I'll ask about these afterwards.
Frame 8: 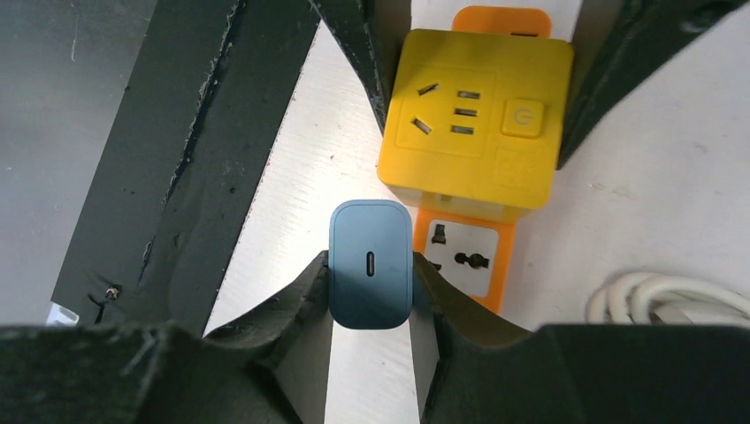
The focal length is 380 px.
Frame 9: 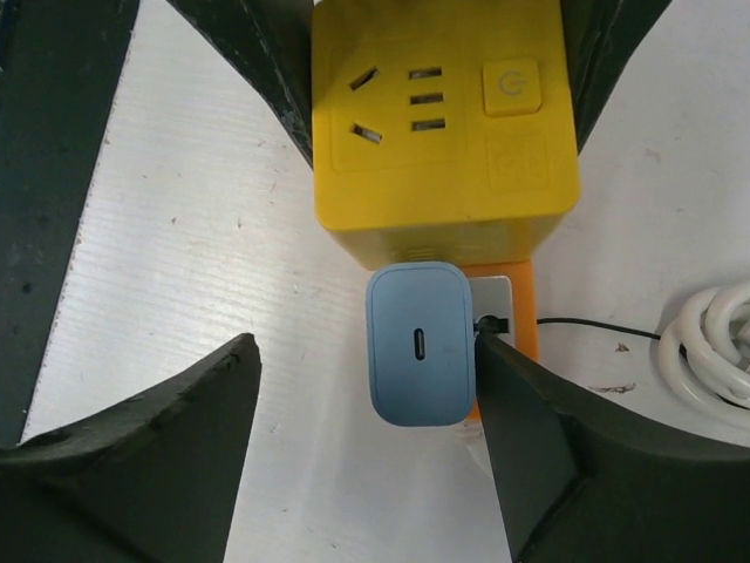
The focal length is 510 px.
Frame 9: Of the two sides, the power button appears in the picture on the right.
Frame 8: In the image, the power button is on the right.
